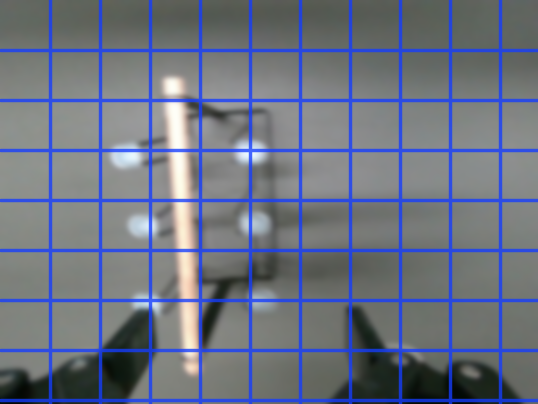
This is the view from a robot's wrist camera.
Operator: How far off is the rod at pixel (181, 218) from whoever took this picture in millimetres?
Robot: That's 265 millimetres.
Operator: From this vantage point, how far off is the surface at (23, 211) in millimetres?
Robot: Looks like 453 millimetres.
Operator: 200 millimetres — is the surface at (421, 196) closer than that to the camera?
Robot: No
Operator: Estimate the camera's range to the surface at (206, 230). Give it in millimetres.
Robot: I'd say 449 millimetres.
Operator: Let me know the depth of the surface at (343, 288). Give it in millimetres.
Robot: 455 millimetres.
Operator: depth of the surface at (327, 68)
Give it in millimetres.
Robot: Close to 408 millimetres.
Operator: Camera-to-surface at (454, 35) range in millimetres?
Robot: 397 millimetres.
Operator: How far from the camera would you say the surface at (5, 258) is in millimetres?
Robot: Looks like 465 millimetres.
